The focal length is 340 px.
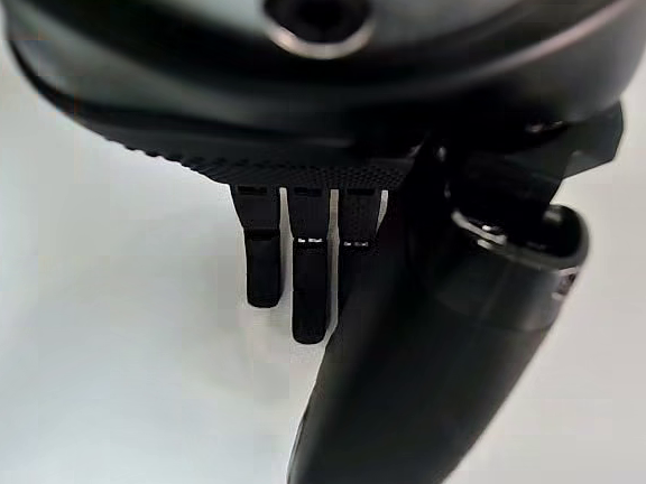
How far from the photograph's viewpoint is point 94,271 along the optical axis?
242mm

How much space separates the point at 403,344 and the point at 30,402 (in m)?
0.287

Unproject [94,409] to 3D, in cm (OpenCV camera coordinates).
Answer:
(-14.5, 10.7, 22.3)

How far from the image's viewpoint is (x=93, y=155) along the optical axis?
0.258 m

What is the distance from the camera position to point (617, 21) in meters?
0.067

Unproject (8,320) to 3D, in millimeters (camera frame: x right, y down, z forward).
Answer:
(-227, 57, 255)

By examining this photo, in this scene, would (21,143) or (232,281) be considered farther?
(21,143)

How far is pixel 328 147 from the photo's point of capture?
0.062 meters

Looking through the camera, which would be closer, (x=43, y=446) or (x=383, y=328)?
(x=383, y=328)

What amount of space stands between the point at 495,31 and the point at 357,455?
0.089m

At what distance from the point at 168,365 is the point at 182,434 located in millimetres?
41

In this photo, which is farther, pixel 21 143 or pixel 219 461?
pixel 21 143

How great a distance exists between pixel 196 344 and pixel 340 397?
5.91 inches

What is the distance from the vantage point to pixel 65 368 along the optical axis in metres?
0.235

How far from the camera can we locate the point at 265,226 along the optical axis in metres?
0.148

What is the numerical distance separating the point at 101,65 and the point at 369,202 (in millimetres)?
104

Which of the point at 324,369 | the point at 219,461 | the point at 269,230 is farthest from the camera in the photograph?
the point at 219,461

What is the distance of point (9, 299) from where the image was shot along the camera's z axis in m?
0.258

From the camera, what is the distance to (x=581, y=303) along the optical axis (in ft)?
0.532

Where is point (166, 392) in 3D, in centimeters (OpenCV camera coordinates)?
(-9.6, 9.3, 21.2)

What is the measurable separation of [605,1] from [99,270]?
0.914ft

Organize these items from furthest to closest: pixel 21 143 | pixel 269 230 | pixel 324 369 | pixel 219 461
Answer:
pixel 21 143, pixel 219 461, pixel 269 230, pixel 324 369

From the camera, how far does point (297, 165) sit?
0.241 ft
